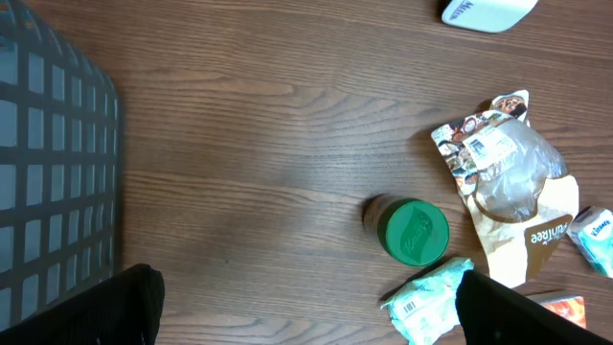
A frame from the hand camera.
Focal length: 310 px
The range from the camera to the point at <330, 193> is 38.0 cm.
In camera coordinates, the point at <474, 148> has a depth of 34.0 cm.
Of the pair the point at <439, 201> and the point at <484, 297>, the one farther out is the point at <439, 201>.
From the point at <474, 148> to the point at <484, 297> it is 29.7 cm.
